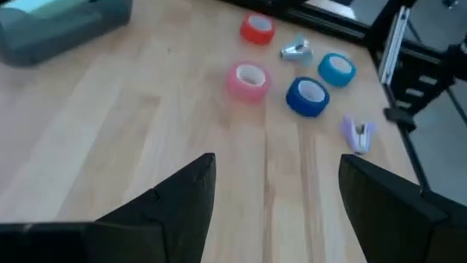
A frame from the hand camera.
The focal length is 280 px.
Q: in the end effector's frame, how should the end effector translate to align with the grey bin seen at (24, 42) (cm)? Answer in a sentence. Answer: Getting the TCP in line with the grey bin seen at (24, 42) takes 25.3 centimetres to the left and 2.5 centimetres up.
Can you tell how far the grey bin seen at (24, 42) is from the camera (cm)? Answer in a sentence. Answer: The estimated depth of the grey bin seen at (24, 42) from the camera is 29.9 centimetres.
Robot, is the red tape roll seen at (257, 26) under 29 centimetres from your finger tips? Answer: no
